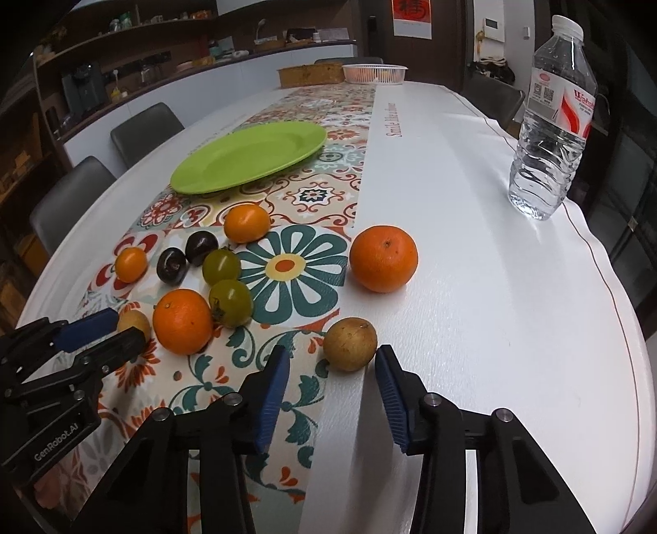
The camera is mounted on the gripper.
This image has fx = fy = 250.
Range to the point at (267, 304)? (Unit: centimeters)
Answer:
15.6 cm
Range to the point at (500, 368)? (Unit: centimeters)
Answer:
11.6 cm
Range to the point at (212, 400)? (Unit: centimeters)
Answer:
11.9 cm
